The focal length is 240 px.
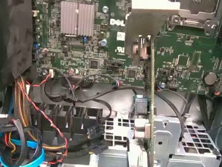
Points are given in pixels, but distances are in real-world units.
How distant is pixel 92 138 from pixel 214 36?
247 mm

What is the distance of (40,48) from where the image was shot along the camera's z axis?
0.376 m

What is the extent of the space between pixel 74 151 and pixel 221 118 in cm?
25.1

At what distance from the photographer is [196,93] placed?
372 millimetres

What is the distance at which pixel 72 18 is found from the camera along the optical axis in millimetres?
375

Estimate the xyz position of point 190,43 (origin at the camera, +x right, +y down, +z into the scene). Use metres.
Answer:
(0.125, -0.062, 0.373)

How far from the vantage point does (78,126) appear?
37.4 centimetres

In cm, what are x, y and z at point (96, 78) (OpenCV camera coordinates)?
(-2.1, -0.8, 37.7)

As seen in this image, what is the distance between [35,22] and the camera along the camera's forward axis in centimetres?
37.4

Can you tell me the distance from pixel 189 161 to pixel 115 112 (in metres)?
0.143

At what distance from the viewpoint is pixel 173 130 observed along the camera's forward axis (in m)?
0.354

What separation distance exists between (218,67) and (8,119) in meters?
0.317

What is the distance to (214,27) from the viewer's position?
0.367 metres

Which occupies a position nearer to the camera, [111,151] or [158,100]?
[111,151]

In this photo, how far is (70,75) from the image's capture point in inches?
14.87

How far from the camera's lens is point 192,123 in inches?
16.28

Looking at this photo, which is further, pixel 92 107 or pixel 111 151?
pixel 92 107

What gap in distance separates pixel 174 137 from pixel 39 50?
9.63 inches

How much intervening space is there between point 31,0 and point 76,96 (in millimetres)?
149

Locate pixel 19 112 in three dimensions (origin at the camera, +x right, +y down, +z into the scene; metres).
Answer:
(-0.127, 0.041, 0.339)
